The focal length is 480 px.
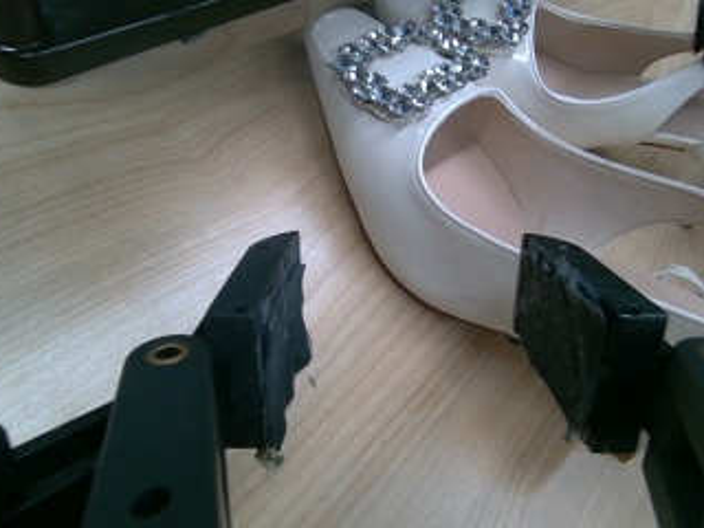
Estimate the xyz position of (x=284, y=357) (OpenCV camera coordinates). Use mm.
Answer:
(-12, 17, 88)

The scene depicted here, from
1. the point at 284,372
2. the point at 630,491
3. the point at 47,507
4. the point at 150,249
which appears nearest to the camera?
the point at 47,507

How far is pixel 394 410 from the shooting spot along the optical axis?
0.530ft

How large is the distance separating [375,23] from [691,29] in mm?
348

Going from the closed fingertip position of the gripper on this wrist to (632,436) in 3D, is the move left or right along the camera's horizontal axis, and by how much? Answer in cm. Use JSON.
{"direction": "right", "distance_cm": 3.3}

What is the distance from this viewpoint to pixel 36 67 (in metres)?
0.16

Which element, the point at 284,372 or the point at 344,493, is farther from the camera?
the point at 344,493

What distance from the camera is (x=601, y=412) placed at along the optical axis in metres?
0.07

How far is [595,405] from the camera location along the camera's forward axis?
75 mm

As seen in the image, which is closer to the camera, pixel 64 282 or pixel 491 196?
pixel 64 282

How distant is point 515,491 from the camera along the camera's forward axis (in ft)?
0.54

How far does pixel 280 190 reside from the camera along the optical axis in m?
0.18

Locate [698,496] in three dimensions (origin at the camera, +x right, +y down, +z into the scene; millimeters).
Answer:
(47, 31, 63)

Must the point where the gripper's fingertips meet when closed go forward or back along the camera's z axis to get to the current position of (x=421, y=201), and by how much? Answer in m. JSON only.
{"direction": "forward", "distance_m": 0.044}

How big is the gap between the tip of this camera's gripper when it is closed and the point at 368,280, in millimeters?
66

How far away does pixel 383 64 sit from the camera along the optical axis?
170 mm

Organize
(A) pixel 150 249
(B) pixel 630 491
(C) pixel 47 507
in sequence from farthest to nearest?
(B) pixel 630 491 > (A) pixel 150 249 > (C) pixel 47 507

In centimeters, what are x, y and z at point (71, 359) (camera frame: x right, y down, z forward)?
(-7.8, 2.7, 13.4)

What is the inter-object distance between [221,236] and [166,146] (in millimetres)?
39

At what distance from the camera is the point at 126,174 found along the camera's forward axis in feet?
0.53

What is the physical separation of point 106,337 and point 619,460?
7.53 inches

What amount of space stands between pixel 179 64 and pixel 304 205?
0.245 feet

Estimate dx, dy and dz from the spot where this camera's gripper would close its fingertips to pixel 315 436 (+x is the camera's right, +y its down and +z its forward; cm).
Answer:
(-2.4, 4.8, 3.7)

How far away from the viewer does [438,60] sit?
177 millimetres

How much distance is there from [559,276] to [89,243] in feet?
0.44

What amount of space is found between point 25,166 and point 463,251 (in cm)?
14.1

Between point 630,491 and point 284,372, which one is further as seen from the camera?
point 630,491
